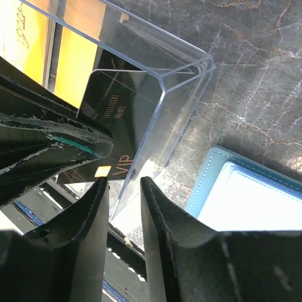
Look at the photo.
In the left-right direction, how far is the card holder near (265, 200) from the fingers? 7.8 cm to the right
